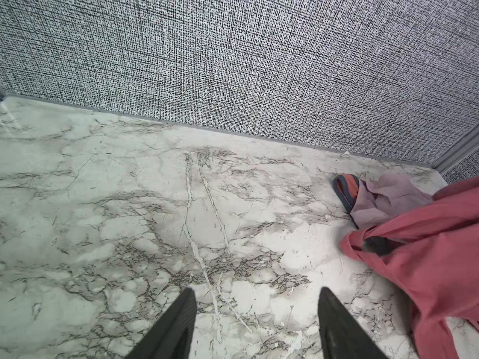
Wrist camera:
**Question:** Give the lateral move that would center the gripper on the pale lilac-pink garment @ (391, 196). Report lengths in meters.
**Answer:** It comes to 0.263 m right.

**Question:** If the gripper moves 0.6 m in the direction it points, is it still short of the pale lilac-pink garment @ (391, 196), or not? (yes/no)
**Answer:** No

